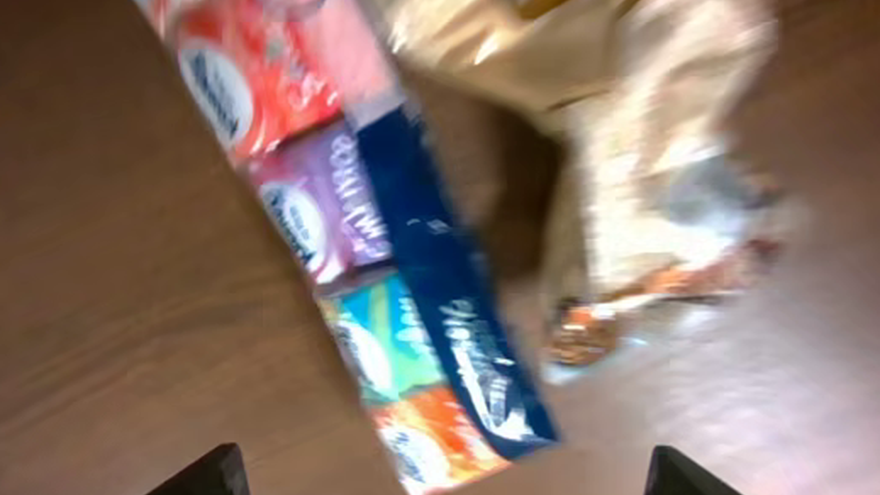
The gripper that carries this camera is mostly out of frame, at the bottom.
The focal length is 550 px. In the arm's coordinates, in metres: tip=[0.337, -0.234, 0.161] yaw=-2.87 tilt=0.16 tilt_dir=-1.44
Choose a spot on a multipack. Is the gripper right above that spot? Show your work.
Multipack: at (368, 290)
Where the gripper would land: (442, 282)
Error right in the image ~ -0.028 m
Error up in the image ~ -0.003 m
Image right, in the arm's axes = (cos(yaw), sin(yaw)) = (cos(-2.87), sin(-2.87)) = (-0.963, -0.268)
Image up, in the arm's axes = (-sin(yaw), cos(yaw)) = (0.268, -0.963)
Move = error right * image right + error up * image up = -0.028 * (-0.963, -0.268) + (-0.003) * (0.268, -0.963) = (0.026, 0.010) m
Target = tip + move = (0.337, -0.234) + (0.026, 0.010) = (0.363, -0.224) m
Distance to move = sqrt(0.026**2 + 0.010**2) = 0.028 m
Lined up (within 0.02 m)? 0.028 >= 0.02, so no
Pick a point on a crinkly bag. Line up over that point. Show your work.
Crinkly bag: at (655, 155)
Where the gripper would land: (442, 282)
Error right in the image ~ 0.087 m
Error up in the image ~ 0.045 m
Image right, in the arm's axes = (cos(yaw), sin(yaw)) = (cos(-2.87), sin(-2.87)) = (-0.963, -0.268)
Image up, in the arm's axes = (-sin(yaw), cos(yaw)) = (0.268, -0.963)
Move = error right * image right + error up * image up = 0.087 * (-0.963, -0.268) + 0.045 * (0.268, -0.963) = (-0.072, -0.067) m
Target = tip + move = (0.337, -0.234) + (-0.072, -0.067) = (0.265, -0.301) m
Distance to move = sqrt((-0.072)**2 + (-0.067)**2) = 0.098 m
Already lined up (within 0.02 m)? 0.098 >= 0.02, so no
